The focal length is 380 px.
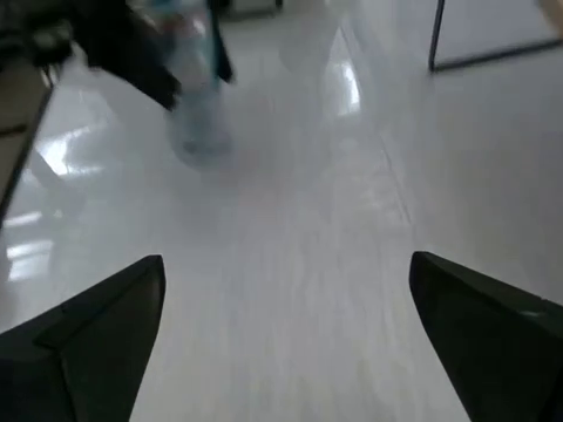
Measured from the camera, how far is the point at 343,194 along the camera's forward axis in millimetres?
329

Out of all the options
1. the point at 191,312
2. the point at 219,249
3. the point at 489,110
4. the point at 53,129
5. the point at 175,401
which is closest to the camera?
the point at 175,401

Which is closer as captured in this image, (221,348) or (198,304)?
(221,348)

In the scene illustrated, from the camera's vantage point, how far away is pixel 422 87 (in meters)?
0.379

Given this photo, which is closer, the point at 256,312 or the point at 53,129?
the point at 256,312

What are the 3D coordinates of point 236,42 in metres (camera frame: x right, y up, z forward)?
(-0.058, 0.215, 0.481)

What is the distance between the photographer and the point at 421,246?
0.291m

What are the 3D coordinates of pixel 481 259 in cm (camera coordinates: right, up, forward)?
(14.1, -3.4, 27.8)

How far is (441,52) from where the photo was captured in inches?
15.72

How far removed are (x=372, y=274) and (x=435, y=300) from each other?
19.1 cm

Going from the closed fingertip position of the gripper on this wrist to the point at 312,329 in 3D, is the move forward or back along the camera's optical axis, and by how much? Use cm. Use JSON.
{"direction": "forward", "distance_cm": 16.2}

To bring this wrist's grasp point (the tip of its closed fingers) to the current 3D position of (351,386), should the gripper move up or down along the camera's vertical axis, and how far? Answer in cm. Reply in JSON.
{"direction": "down", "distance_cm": 9.5}

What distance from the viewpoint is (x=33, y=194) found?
1.327 ft

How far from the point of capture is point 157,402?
263 mm

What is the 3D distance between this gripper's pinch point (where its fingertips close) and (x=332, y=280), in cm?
18.6

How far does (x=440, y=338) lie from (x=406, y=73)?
35.3 cm

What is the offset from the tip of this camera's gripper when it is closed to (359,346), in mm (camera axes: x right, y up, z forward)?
(50, -73, 151)

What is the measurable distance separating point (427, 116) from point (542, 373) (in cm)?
32.4

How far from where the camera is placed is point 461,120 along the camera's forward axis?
13.71 inches

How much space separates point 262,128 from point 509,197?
226 millimetres

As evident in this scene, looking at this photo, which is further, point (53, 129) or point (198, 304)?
point (53, 129)

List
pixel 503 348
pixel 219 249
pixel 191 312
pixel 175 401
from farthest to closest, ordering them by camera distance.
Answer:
1. pixel 219 249
2. pixel 191 312
3. pixel 175 401
4. pixel 503 348

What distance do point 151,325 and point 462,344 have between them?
0.072 metres

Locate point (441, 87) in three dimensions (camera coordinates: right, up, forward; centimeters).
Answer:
(15.3, 11.9, 37.4)

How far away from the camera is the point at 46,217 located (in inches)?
15.04

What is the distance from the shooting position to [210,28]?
25.3cm

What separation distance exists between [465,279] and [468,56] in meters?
0.374
